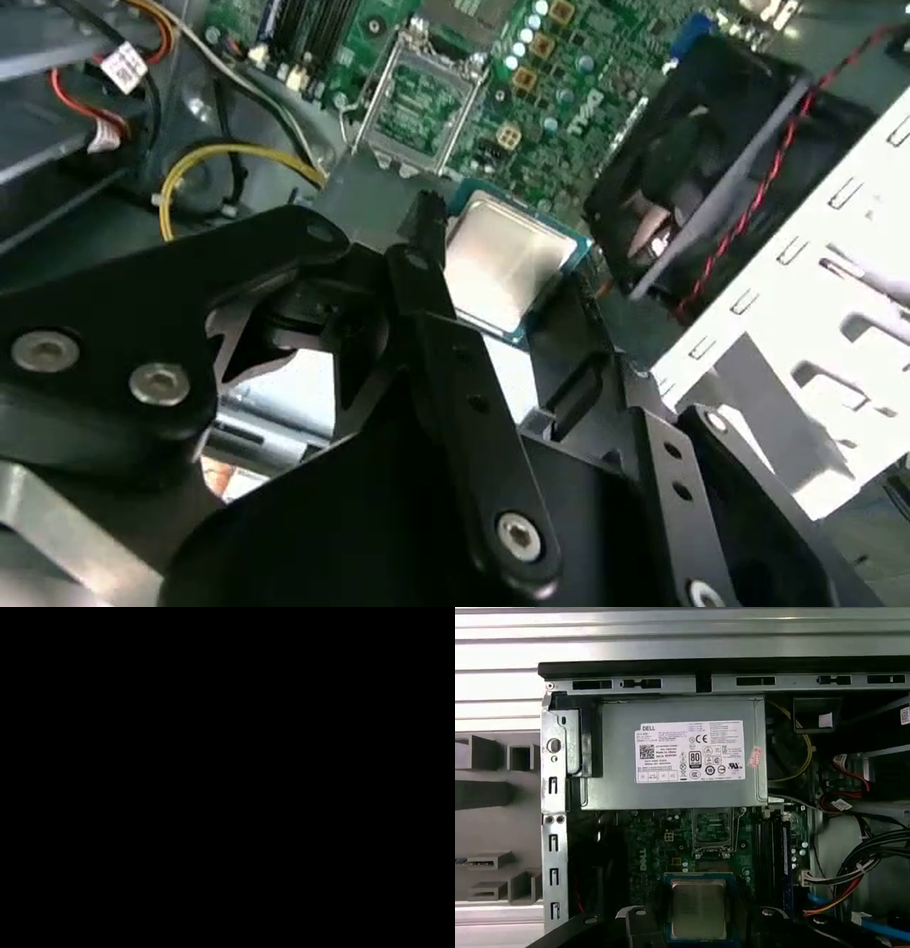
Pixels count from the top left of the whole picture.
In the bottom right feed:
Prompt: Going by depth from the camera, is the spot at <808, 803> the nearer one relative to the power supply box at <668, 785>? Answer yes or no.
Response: No.

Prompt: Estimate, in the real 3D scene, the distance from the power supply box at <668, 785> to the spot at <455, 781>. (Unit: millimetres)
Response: 219 mm.

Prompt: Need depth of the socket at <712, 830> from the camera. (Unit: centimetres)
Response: 34.1 cm.

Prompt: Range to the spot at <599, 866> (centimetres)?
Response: 20.2 cm.

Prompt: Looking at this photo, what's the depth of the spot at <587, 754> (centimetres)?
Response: 18.9 cm.

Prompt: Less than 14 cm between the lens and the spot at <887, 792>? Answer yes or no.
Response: No.

